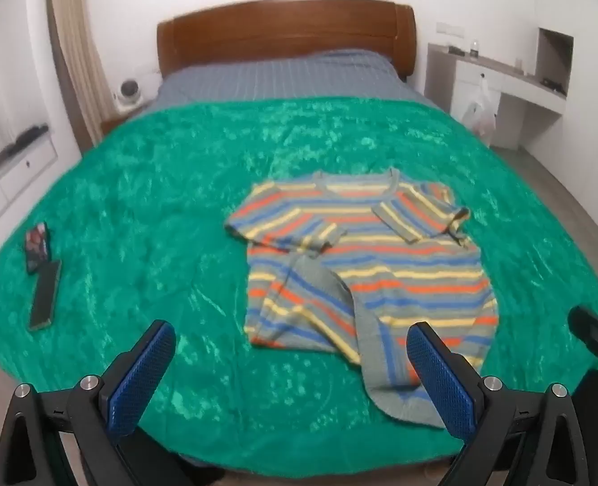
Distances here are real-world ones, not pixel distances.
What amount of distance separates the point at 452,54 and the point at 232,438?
2.141 metres

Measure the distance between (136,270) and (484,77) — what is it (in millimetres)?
2027

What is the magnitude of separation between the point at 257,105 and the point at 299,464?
1.149m

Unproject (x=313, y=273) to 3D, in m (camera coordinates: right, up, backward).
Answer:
(0.019, -0.040, -0.363)

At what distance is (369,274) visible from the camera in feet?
1.203

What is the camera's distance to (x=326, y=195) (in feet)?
1.716

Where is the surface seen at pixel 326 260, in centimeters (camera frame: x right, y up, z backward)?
(3.9, -2.5, -39.5)

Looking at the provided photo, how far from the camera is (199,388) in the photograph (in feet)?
0.908

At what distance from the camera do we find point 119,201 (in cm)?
54.2

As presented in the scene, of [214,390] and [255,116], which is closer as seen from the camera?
[214,390]

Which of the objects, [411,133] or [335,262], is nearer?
[335,262]

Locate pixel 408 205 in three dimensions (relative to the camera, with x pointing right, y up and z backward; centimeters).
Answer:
(20.4, 7.0, -48.6)

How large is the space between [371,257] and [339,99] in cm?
88.9

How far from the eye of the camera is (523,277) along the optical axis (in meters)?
0.354

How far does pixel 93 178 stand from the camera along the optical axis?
0.641 meters

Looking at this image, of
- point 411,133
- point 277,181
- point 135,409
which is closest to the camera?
point 135,409

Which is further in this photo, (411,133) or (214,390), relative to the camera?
(411,133)

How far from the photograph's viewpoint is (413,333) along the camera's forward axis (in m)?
0.104

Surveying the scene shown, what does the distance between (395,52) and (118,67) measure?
2.139 m

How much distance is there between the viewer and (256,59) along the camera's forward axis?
1541 millimetres

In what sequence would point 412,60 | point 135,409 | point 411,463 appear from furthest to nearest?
1. point 412,60
2. point 411,463
3. point 135,409

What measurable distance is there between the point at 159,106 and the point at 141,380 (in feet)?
5.128

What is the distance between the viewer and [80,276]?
38.4 centimetres
